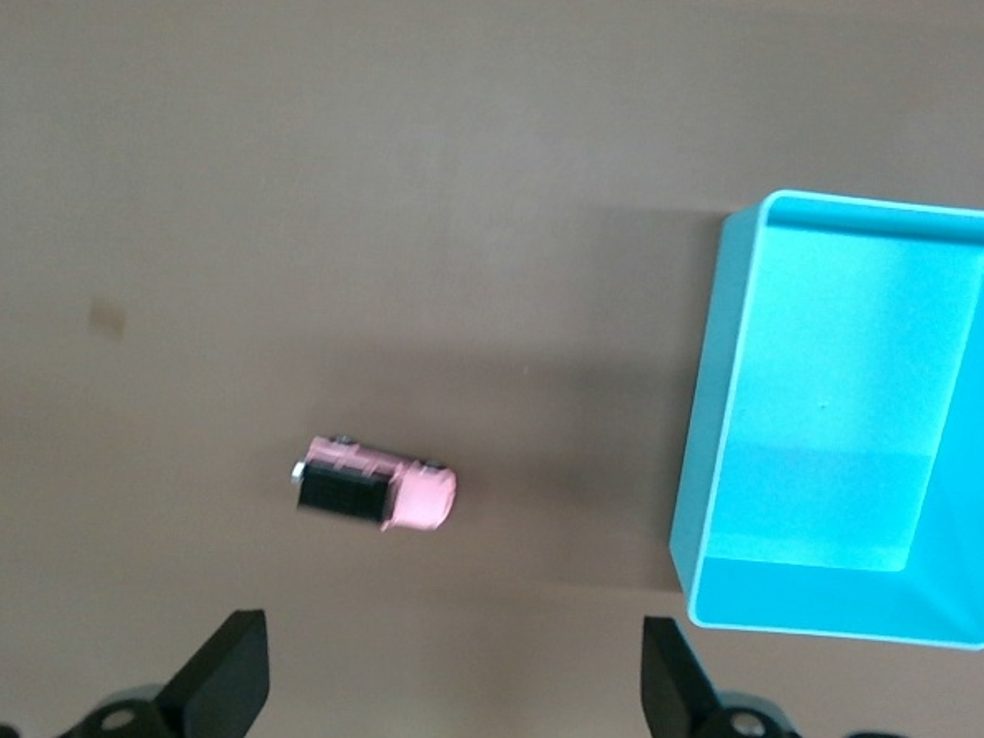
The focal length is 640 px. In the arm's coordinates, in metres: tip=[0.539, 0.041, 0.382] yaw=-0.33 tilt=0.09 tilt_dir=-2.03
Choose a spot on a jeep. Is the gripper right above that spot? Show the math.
Jeep: at (375, 484)
Spot straight below the gripper: (490, 377)
Gap right in the image ≈ -0.087 m
Gap up in the image ≈ -0.068 m
Image right, in the arm's axes = (cos(yaw), sin(yaw)) = (cos(-0.33), sin(-0.33)) = (0.946, -0.324)
Image up, in the arm's axes = (-sin(yaw), cos(yaw)) = (0.324, 0.946)
Move = gap right × image right + gap up × image up = -0.087 × (0.946, -0.324) + (-0.068) × (0.324, 0.946) = (-0.104, -0.036) m
New position = tip + move = (0.539, 0.041) + (-0.104, -0.036) = (0.435, 0.005) m
Length of the move = √((-0.104)² + (-0.036)²) = 0.110 m
Lined up (within 0.02 m)? 0.110 ≥ 0.02, so no
